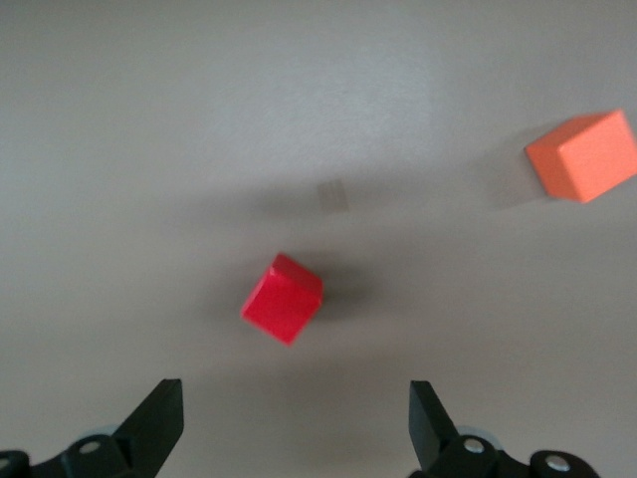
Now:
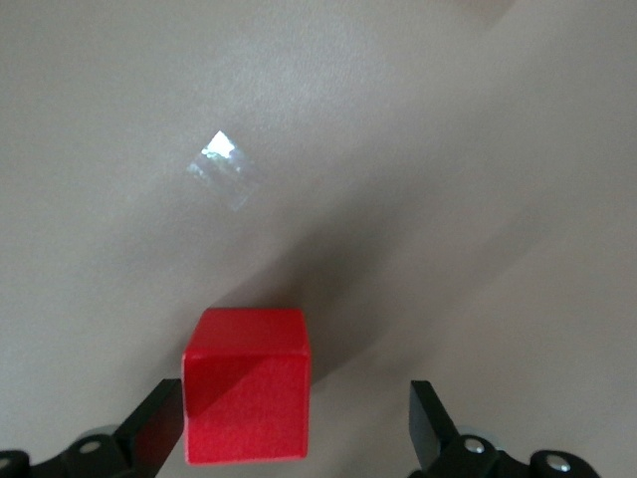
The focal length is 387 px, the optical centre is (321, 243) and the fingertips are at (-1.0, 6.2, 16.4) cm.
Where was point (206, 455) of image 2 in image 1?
[253, 314]
